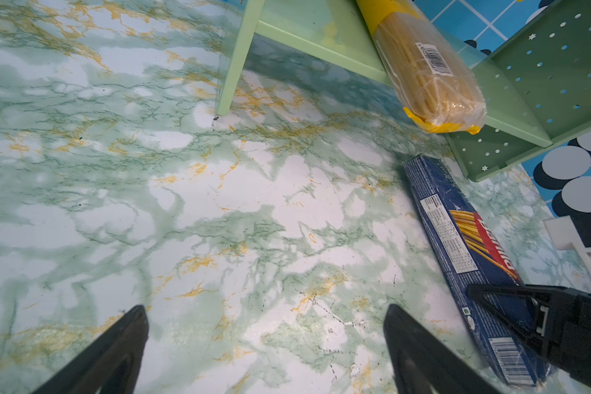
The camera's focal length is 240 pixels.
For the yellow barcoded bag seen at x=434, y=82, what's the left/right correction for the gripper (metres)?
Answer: right: 0.149 m
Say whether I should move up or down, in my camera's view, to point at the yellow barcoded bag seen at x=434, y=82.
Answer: up
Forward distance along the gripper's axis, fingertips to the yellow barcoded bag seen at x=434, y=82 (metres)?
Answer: 0.158 m
